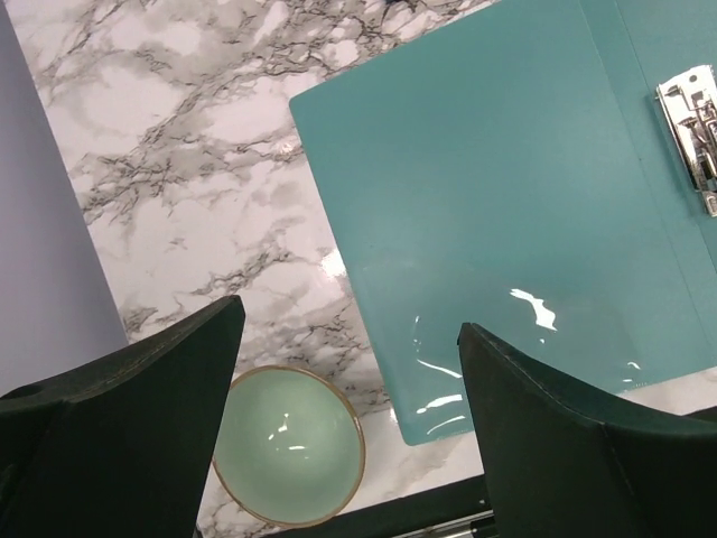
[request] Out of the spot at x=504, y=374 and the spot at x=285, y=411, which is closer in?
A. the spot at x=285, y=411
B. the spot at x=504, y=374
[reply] B
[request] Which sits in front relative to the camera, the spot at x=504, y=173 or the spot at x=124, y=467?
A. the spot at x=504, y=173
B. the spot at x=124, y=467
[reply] B
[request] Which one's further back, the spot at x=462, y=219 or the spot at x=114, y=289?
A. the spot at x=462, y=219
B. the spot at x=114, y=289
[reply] B
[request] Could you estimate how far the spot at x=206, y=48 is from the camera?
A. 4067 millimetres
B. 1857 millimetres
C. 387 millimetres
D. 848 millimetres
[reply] C
